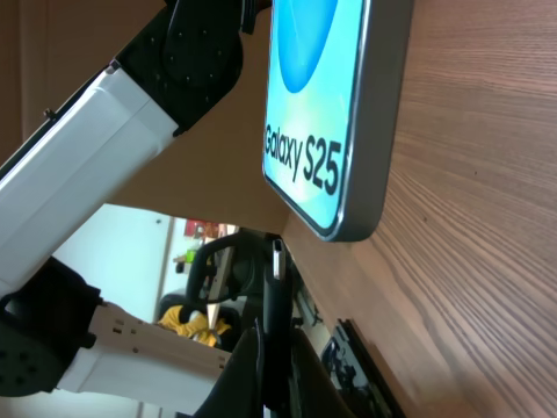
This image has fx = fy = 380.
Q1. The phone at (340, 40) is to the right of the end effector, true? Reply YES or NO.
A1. YES.

